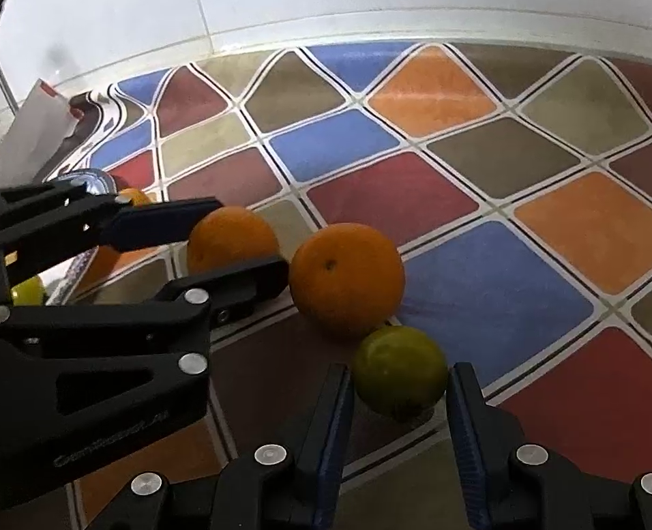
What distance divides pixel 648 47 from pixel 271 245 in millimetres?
297

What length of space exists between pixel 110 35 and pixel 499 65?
387 millimetres

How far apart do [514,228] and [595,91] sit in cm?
13.9

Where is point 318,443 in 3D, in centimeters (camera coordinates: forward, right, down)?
(8.2, -0.3, 3.7)

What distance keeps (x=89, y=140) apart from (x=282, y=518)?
45.0 centimetres

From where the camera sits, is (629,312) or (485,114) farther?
(485,114)

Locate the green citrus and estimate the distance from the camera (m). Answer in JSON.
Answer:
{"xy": [400, 372], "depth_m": 0.113}

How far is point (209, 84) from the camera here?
0.339 metres

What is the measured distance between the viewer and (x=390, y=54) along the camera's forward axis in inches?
10.68

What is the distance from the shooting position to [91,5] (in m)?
0.335

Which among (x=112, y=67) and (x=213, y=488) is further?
(x=112, y=67)

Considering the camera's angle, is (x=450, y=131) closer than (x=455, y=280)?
No

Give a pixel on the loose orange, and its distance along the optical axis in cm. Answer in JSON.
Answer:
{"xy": [347, 280], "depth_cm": 14.3}

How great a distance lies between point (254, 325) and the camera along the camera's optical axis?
0.177 meters

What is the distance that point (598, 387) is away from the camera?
12.1cm

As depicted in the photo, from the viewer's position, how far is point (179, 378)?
96 millimetres

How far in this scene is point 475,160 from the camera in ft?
0.732

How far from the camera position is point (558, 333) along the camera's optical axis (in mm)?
140

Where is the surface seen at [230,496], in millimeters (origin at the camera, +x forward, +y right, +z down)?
(66, -18, 41)
